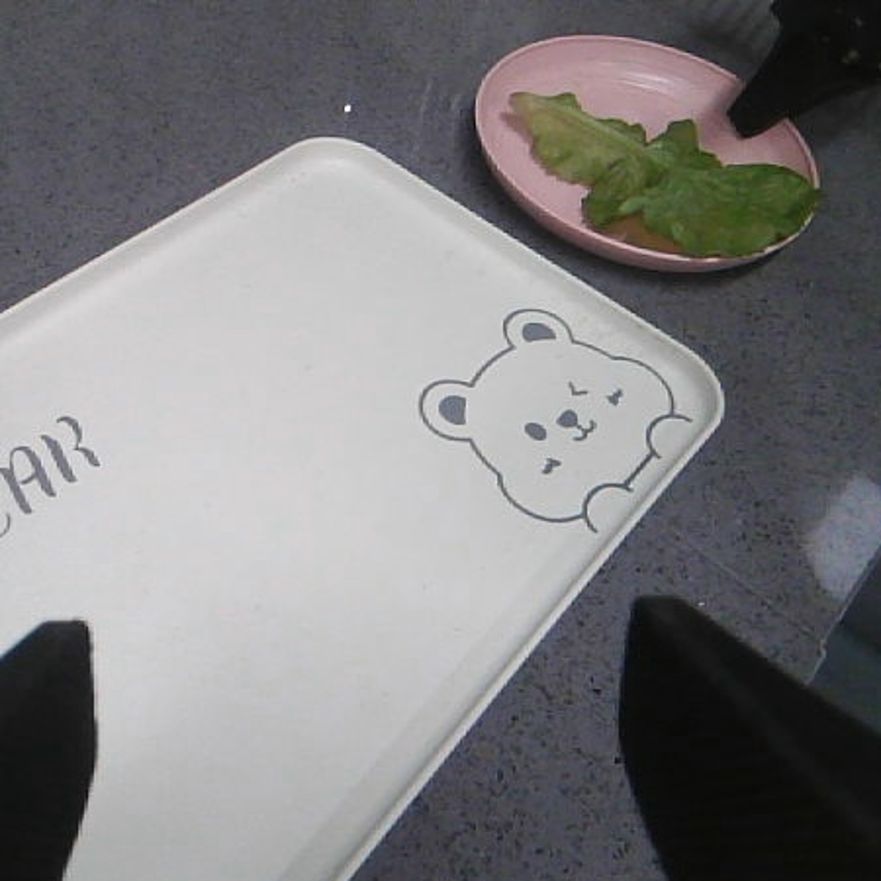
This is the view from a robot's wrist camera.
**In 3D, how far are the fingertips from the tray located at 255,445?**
Measured from the fingertips, the tray located at 255,445 is 302 millimeters away.

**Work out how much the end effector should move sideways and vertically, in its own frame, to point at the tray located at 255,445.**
The sideways and vertical offset from the gripper's axis to the tray located at 255,445 is 38 millimeters left and 88 millimeters down.

